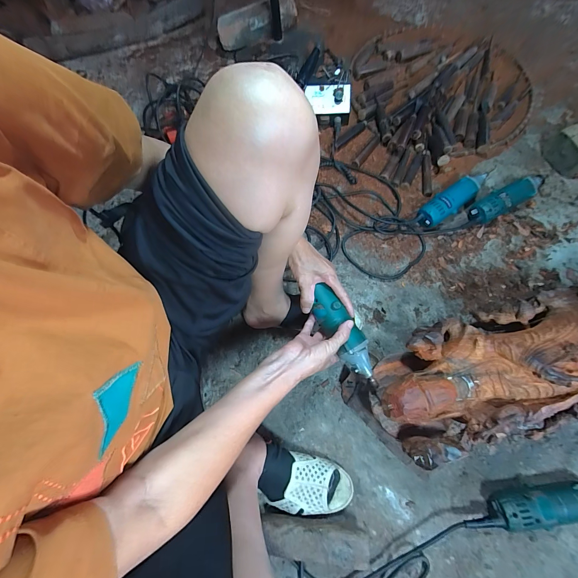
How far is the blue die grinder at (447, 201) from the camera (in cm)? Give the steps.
Edge pixels: (416, 221), (486, 174)
Real size: about 19.7 cm
Size in pixels = sqrt((486 - 416)^2 + (221 - 174)^2) = 84 px
Focal length: about 290 px
Depth = focal length * real size / size in pixels = 290 * 19.7 / 84 = 68.0 cm
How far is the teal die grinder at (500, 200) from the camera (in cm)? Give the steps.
Edge pixels: (467, 218), (543, 180)
Real size: about 19.7 cm
Size in pixels = sqrt((543 - 467)^2 + (218 - 180)^2) = 85 px
Depth = focal length * real size / size in pixels = 290 * 19.7 / 85 = 67.2 cm
